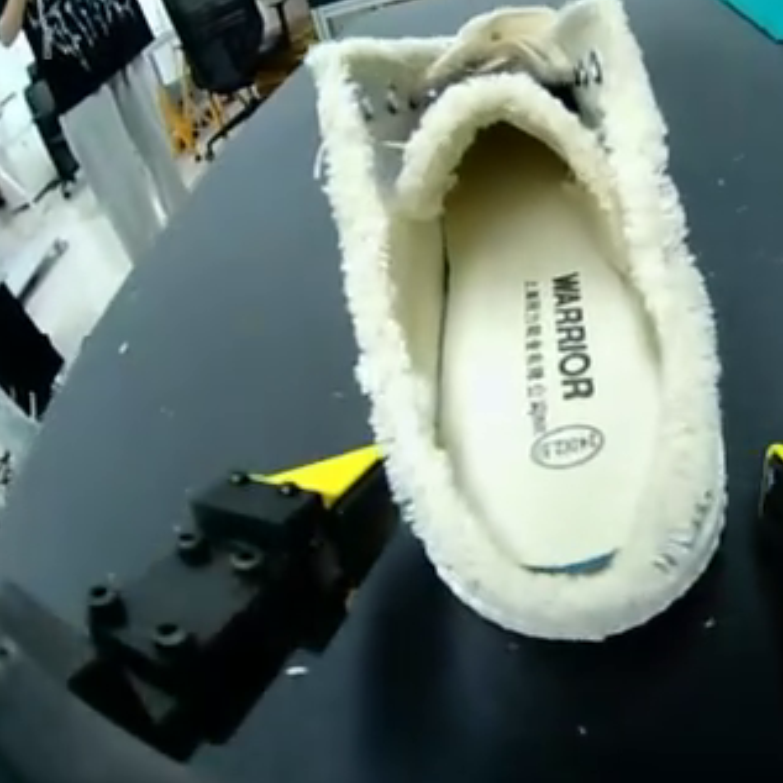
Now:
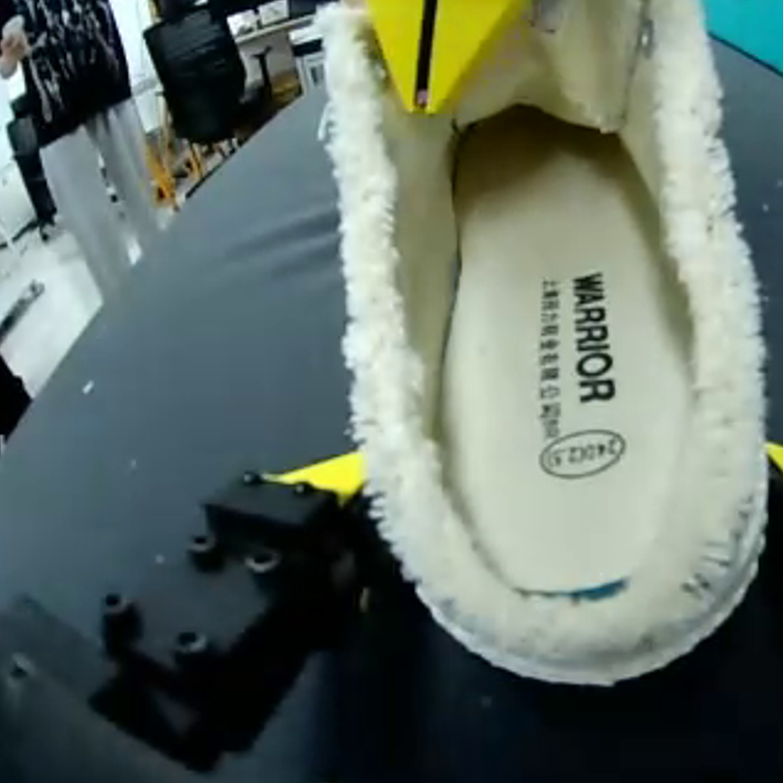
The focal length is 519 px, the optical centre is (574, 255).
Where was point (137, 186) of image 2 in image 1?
[159, 140]
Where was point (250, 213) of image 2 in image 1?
[261, 181]
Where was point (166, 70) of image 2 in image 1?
[183, 24]
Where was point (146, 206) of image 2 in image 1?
[169, 158]
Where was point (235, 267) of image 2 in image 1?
[247, 234]
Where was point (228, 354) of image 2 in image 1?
[240, 313]
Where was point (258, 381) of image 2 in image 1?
[264, 336]
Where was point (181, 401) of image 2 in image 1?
[201, 355]
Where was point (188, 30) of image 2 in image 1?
out of view
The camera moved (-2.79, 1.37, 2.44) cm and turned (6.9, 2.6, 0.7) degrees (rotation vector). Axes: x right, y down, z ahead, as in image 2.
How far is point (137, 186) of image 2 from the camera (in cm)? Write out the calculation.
Same point in image 1: (159, 140)
Lens distortion: too large to triangulate
Estimated depth ≈ 123.1 cm
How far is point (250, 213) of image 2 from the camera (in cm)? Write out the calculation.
Same point in image 1: (261, 181)
Lens distortion: too large to triangulate
Estimated depth ≈ 26.0 cm
